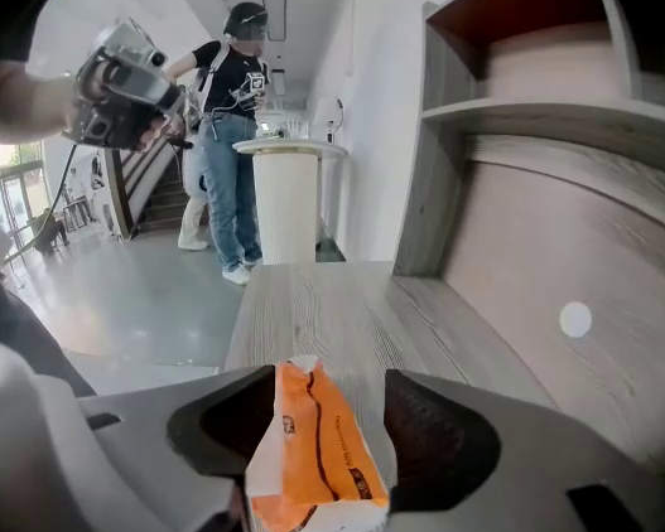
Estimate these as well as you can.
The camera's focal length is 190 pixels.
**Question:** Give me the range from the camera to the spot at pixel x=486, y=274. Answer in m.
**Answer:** 0.313

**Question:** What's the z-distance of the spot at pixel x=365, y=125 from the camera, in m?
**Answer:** 0.858

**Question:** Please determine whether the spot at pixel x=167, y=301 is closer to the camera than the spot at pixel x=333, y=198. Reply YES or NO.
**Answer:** YES

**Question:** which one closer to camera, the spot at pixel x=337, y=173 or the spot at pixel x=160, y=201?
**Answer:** spot at pixel x=337, y=173

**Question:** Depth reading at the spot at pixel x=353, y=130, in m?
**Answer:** 1.019

